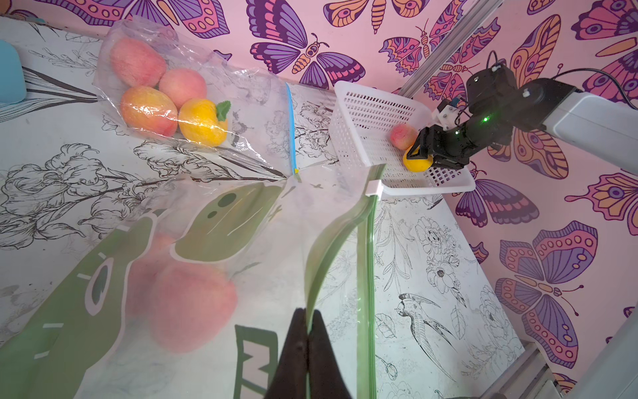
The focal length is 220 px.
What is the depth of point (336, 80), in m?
0.662
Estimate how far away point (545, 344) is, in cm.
52.0
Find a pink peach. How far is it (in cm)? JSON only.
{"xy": [182, 83], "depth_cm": 34.9}
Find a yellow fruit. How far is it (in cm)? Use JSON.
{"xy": [202, 129], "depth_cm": 33.6}
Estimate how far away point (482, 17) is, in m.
0.588
